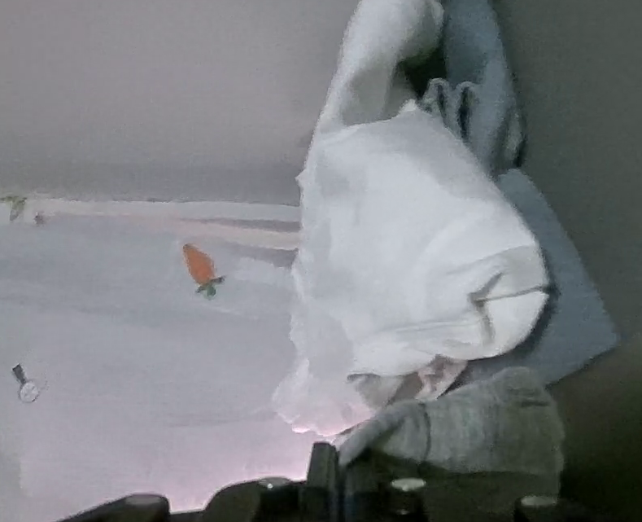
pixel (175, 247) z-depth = 74.8 cm
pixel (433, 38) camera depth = 42.7 cm
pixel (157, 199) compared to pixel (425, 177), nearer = Pixel (425, 177)
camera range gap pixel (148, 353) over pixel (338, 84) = 36.1 cm
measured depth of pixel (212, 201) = 80.2 cm
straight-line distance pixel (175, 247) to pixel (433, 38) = 44.0 cm
